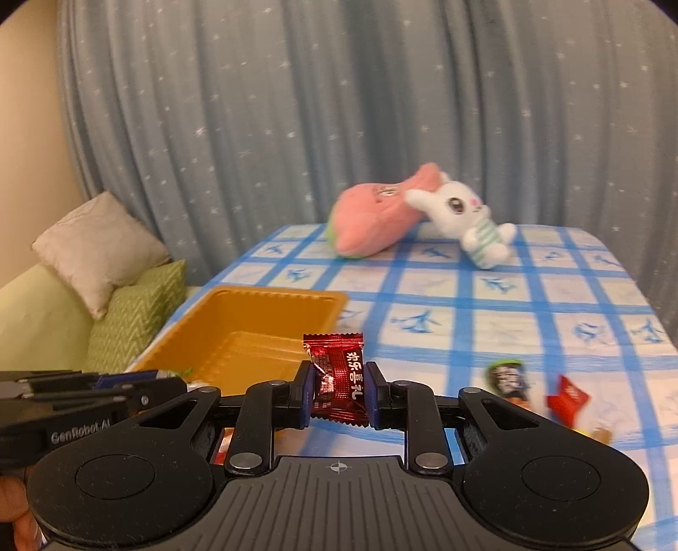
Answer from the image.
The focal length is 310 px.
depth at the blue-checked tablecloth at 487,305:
41.9 centimetres.
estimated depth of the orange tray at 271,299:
42.2 centimetres.
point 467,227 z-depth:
46.8 centimetres.
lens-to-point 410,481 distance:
5.1 centimetres.
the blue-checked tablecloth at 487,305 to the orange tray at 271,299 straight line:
30.4 centimetres.
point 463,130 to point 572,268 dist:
37.8 centimetres.
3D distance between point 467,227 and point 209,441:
48.5 centimetres.
